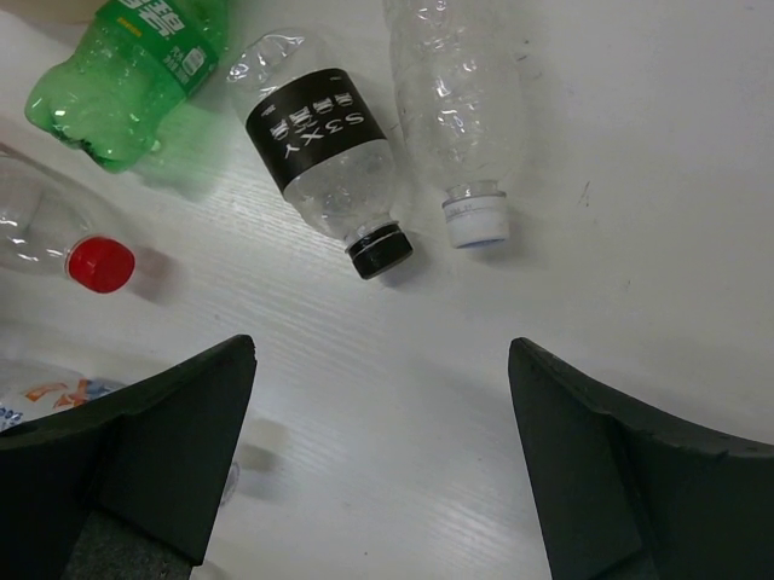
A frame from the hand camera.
The depth of the green bottle at pixel x=146, y=53 is 26 centimetres.
To grasp the labelled bottle at pixel x=316, y=133, the gripper must open about 6 centimetres.
From the camera's viewpoint, the farther of the red cap at pixel x=100, y=265 and the labelled bottle at pixel x=316, y=133 is the red cap.
The maximum extent of the labelled bottle at pixel x=316, y=133 is roughly 14 centimetres.
